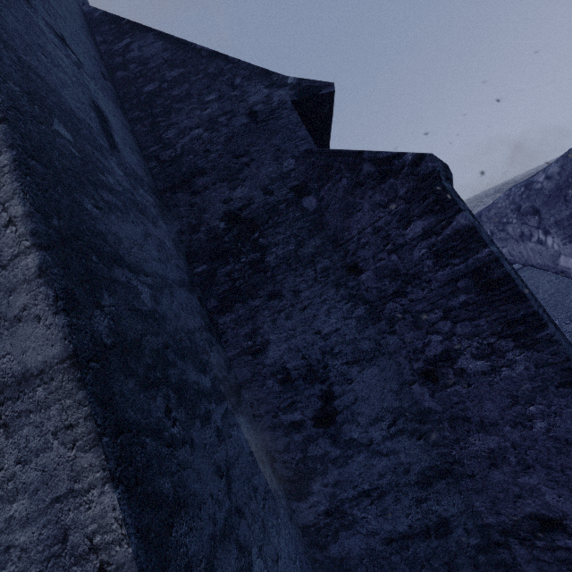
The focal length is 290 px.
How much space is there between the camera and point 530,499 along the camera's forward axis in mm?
2812

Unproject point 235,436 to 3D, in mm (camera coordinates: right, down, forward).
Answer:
(-491, 1466, 2783)

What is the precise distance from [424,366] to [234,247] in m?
2.87

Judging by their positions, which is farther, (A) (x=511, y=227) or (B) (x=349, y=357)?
(A) (x=511, y=227)

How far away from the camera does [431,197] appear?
308 centimetres

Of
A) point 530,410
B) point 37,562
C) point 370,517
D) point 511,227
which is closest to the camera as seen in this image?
point 37,562

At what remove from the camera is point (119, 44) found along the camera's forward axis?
16.7 feet

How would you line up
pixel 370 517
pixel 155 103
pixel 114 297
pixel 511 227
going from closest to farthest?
pixel 114 297, pixel 370 517, pixel 155 103, pixel 511 227

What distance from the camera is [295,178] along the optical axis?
4164mm

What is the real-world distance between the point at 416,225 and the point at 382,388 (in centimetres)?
197

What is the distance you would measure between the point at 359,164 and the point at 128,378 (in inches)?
130

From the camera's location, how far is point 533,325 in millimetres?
2678

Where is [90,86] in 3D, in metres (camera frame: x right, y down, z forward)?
(-2.47, -2.52, 3.61)

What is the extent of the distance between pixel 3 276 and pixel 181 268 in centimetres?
213

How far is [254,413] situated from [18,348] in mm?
2678

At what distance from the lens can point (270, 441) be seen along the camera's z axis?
351cm

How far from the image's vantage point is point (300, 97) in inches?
174

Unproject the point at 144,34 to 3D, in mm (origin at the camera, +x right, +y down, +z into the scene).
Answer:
(-2504, -4447, 5055)

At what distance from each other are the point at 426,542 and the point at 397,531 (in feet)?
1.04

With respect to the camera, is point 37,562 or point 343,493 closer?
point 37,562

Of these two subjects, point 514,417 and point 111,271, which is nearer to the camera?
point 111,271

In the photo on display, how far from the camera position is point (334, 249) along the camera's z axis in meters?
3.89

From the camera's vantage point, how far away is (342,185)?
3713 mm
